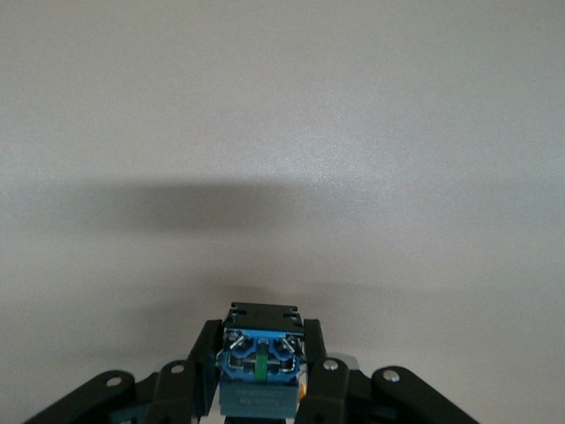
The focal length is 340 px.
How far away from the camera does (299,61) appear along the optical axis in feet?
0.644

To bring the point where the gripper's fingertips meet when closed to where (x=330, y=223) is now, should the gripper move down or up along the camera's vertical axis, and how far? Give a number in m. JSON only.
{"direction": "up", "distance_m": 0.053}

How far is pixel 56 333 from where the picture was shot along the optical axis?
0.200m

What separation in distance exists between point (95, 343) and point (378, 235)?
0.181 m

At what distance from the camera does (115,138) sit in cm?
19.4

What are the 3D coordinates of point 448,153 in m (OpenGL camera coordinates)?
(0.099, 0.036, -0.205)

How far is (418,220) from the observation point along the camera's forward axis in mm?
207

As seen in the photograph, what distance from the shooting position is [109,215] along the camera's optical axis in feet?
0.646

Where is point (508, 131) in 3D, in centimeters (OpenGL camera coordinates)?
(13.6, 5.0, -20.6)

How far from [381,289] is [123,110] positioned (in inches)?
7.28

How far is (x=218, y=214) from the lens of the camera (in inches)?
7.88

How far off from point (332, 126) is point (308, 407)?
0.152 m

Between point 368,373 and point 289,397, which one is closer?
point 289,397

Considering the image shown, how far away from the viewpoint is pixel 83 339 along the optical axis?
20.2cm

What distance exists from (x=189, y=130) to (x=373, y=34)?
121mm

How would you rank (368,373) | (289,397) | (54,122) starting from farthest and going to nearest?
1. (368,373)
2. (54,122)
3. (289,397)

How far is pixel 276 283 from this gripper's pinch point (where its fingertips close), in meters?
0.045

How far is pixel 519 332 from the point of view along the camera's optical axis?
21.6cm

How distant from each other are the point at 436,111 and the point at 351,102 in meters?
0.052

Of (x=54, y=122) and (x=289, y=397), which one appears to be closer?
(x=289, y=397)

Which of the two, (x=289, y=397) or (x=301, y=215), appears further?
(x=301, y=215)

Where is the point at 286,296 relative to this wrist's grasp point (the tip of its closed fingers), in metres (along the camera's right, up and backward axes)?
(0.012, 0.010, -0.042)

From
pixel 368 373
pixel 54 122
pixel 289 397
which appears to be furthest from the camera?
pixel 368 373

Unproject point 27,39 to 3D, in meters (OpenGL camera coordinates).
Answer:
(-0.143, 0.097, -0.188)

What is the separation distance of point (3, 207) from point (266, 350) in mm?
172

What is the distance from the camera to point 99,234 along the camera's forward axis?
0.648 ft

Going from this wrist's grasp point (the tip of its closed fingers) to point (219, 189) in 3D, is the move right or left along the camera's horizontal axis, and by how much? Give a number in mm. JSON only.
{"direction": "left", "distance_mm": 27}
